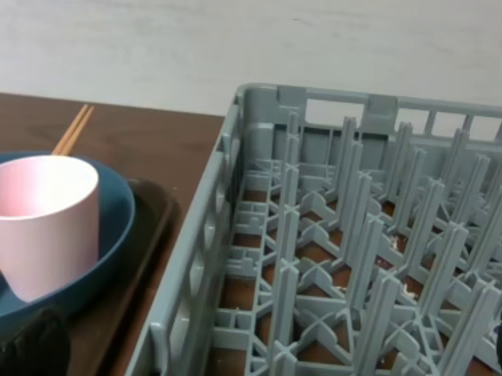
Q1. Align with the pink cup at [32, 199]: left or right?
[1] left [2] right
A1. [1]

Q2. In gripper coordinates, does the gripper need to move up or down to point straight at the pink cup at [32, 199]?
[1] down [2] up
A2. [1]

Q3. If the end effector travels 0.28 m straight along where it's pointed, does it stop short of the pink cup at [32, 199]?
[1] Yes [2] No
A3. [2]

